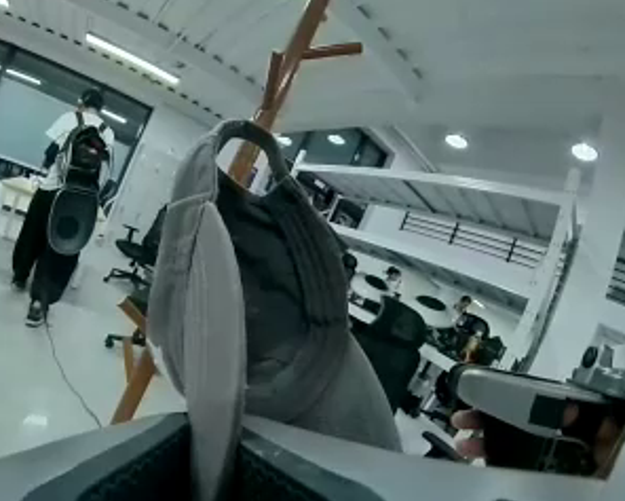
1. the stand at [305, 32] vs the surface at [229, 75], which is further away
the surface at [229, 75]
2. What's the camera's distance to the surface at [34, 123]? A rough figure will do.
3.3 m
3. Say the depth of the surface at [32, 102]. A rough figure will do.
3.2 m
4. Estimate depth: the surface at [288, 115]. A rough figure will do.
4.1 m
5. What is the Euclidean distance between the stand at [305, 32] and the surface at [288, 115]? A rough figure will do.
3.9 m
